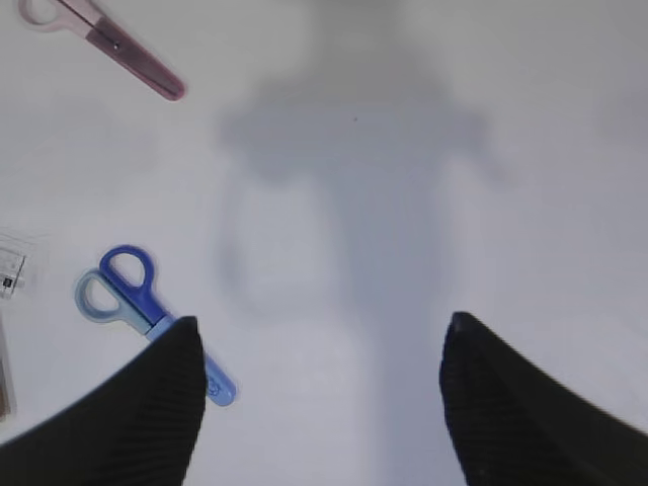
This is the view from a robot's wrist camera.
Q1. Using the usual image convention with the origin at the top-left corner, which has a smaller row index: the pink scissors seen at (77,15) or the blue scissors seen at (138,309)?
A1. the pink scissors

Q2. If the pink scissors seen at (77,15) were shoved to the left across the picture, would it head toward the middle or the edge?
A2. the edge

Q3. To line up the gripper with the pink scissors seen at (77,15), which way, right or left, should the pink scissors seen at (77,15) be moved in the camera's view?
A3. right

